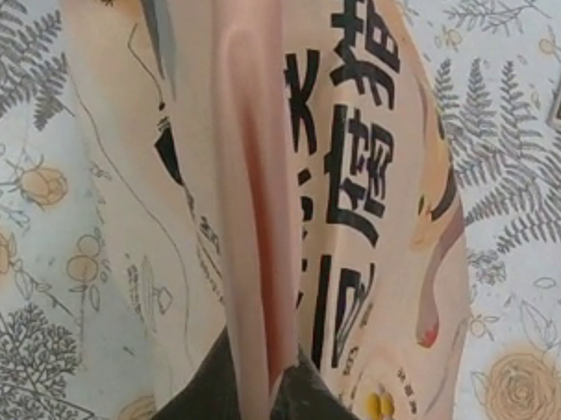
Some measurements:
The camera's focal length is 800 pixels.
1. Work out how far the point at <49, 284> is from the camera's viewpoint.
32.3 cm
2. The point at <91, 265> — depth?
33.1 cm
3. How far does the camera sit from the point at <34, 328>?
31.7 cm
